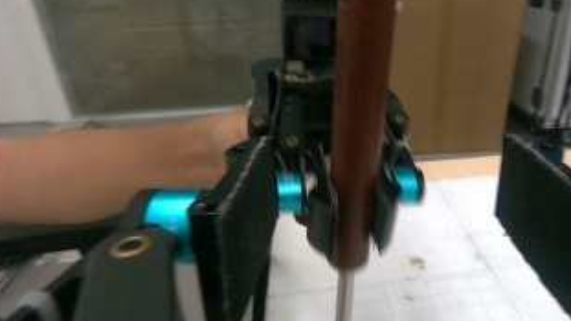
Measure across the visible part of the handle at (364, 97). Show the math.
True size ≈ 1.7 cm
Opposite edges: (334, 96), (385, 99)
Apparent size = √((385 - 334)² + (99 - 96)²) = 51 px
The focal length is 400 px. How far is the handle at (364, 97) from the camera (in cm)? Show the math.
Distance from the camera = focal length · true size / apparent size = 400 · 1.7 / 51 = 13.3 cm
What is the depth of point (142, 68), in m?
2.48
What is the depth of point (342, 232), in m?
0.15
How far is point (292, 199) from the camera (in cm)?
14.9
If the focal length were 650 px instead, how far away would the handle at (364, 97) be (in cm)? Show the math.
Distance from the camera = focal length · true size / apparent size = 650 · 1.7 / 51 = 21.7 cm
